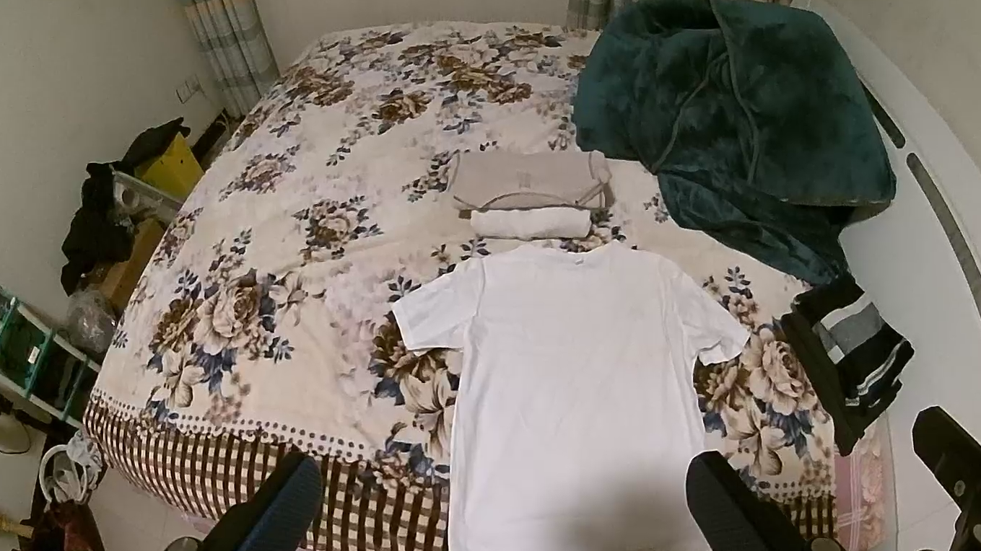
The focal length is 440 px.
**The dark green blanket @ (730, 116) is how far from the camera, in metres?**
About 0.865 metres from the camera.

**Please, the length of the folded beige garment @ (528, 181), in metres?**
0.307 metres.

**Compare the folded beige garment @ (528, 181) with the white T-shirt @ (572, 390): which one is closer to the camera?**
The white T-shirt, by the look of it.

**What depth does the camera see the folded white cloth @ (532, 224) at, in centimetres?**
I'd say 82.5 centimetres.

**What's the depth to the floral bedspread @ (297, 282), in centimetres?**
I'd say 79.0 centimetres.

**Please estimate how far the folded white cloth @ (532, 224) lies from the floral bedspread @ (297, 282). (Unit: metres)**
My estimate is 0.467 metres.

